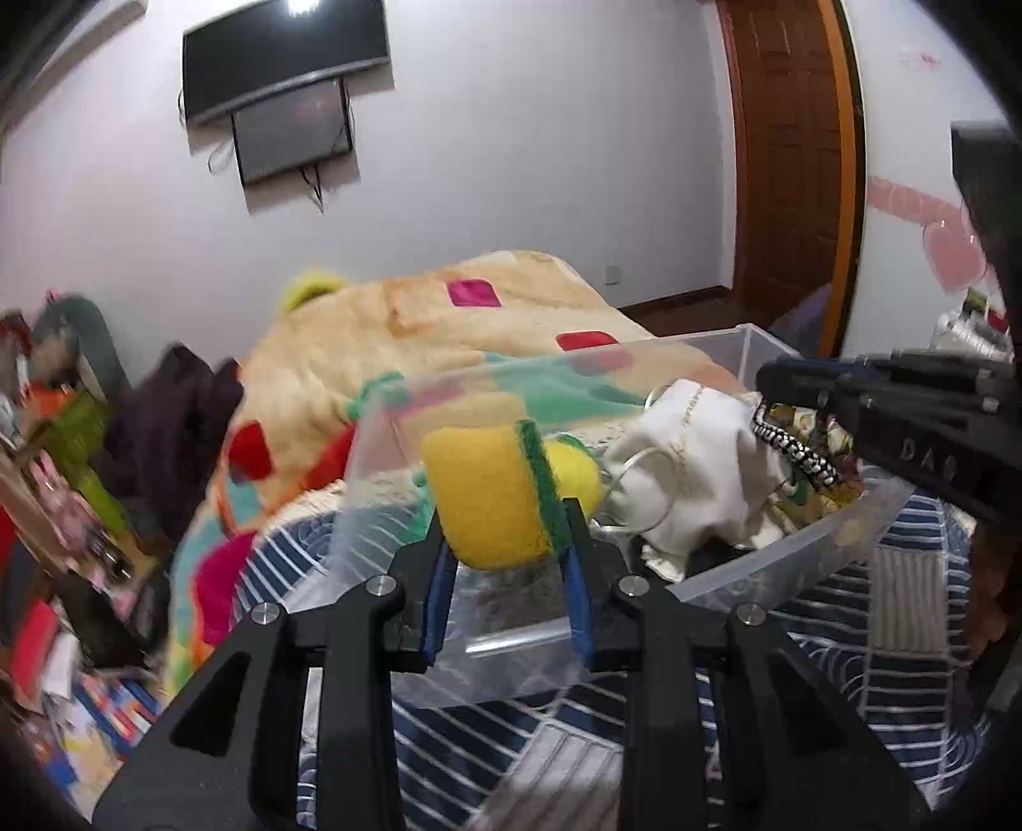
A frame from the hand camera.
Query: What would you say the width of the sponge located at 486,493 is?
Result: ~0.033 meters.
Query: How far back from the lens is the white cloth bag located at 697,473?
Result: ~0.136 meters.
